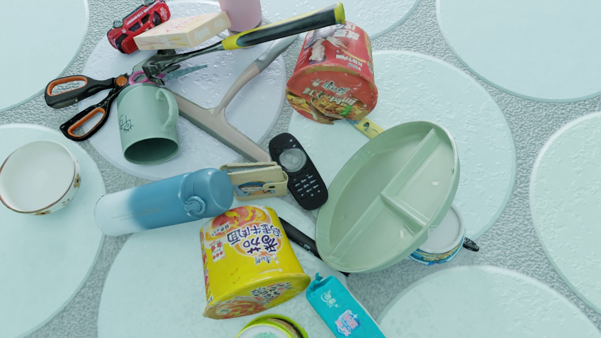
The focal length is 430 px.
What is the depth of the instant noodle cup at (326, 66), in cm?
66.2
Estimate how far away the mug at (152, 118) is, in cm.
65.7
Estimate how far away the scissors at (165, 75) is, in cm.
71.7
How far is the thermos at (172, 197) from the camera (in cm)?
57.4
